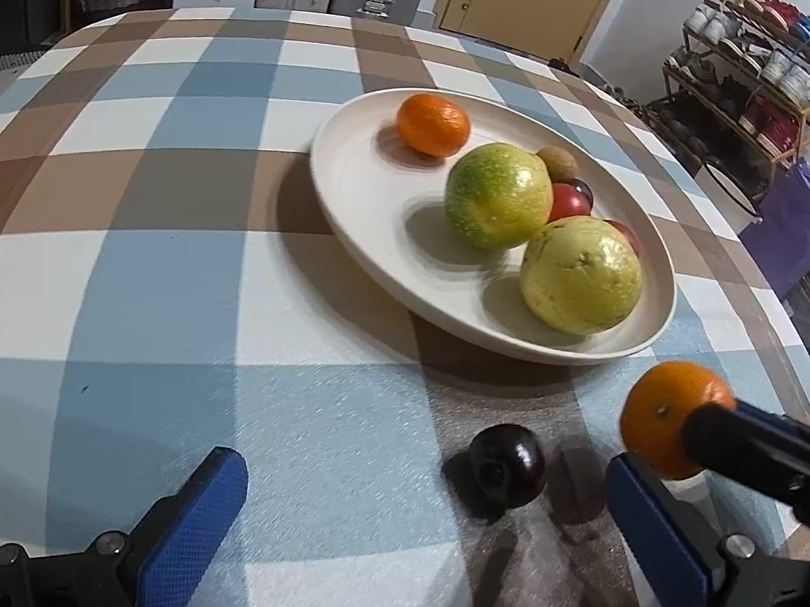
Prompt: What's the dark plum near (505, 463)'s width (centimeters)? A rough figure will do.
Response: ~3 cm.

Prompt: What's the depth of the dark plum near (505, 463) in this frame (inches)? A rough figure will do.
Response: ~6 in.

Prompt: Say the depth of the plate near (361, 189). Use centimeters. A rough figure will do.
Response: ~23 cm.

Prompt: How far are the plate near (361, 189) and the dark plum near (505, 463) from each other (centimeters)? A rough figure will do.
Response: ~16 cm.

